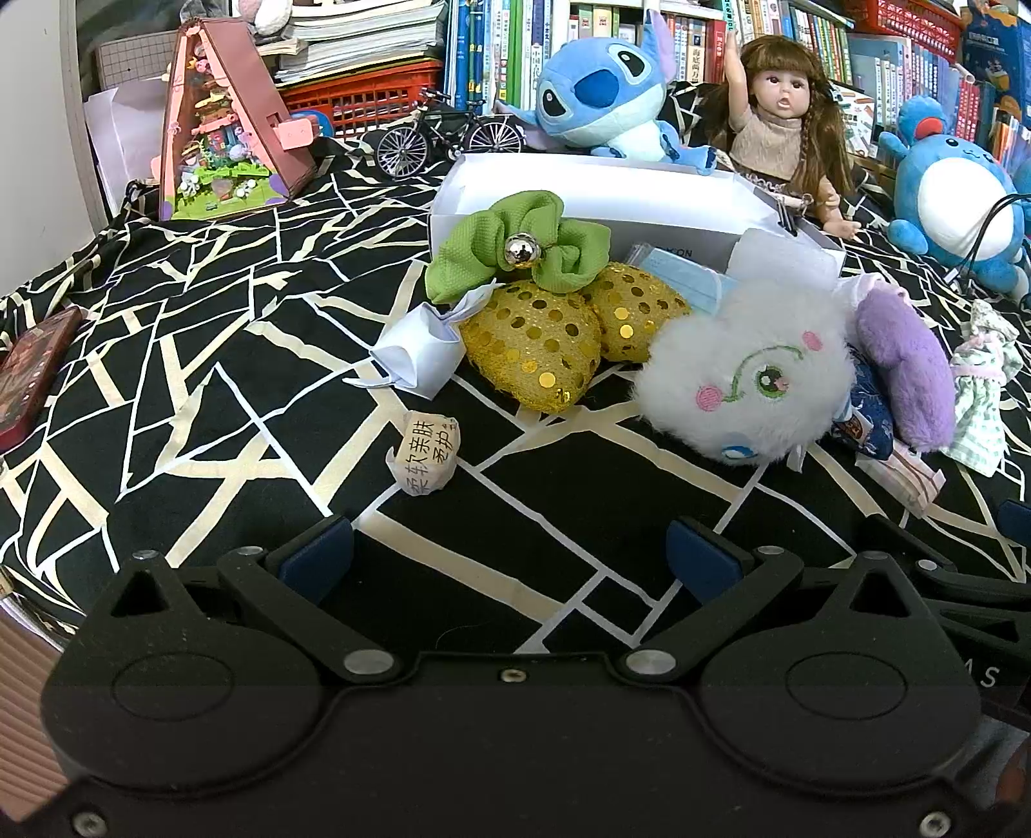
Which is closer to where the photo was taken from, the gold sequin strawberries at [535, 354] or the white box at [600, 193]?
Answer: gold sequin strawberries
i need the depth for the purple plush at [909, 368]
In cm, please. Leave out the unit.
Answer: 15.3
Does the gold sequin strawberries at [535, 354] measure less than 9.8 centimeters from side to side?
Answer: yes
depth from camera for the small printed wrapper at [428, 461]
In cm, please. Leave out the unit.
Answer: 15.9
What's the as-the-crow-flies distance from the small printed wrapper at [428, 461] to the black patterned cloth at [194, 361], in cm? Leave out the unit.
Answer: 16.6
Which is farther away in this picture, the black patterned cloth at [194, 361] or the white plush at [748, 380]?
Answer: black patterned cloth
